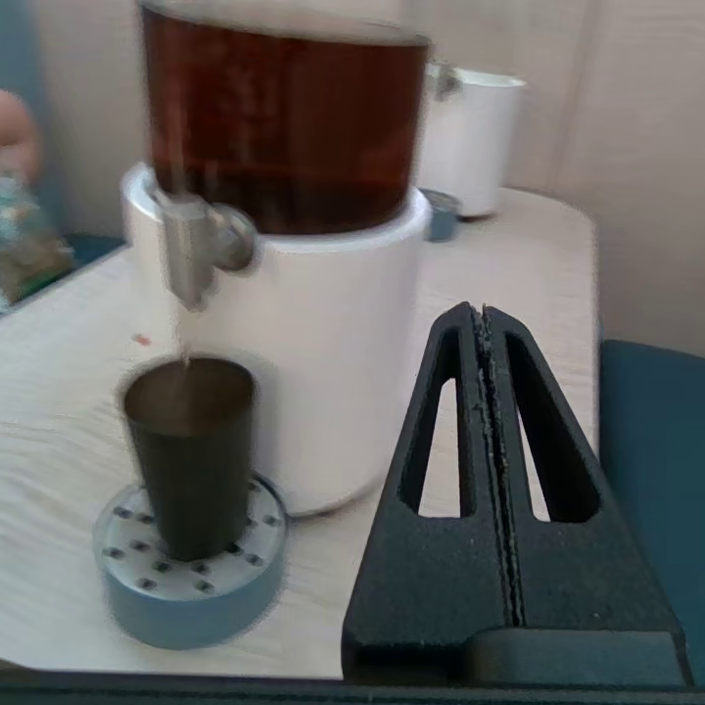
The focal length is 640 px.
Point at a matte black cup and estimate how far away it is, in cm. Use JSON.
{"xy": [188, 450], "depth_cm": 34.5}
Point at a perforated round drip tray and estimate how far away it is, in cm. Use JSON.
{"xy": [191, 577], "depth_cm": 39.3}
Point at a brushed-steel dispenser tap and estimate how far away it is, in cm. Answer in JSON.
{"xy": [188, 245], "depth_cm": 32.5}
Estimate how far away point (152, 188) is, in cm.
40.8
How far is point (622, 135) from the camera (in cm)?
126.5
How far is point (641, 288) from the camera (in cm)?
141.9
